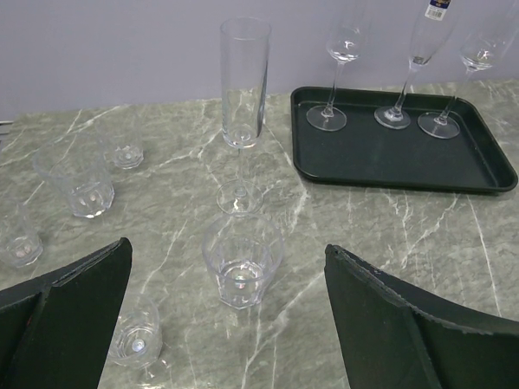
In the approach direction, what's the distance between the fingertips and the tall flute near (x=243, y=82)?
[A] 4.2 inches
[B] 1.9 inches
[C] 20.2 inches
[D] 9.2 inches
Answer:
[D] 9.2 inches
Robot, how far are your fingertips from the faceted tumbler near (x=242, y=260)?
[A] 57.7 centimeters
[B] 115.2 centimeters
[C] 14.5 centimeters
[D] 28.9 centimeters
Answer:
[D] 28.9 centimeters
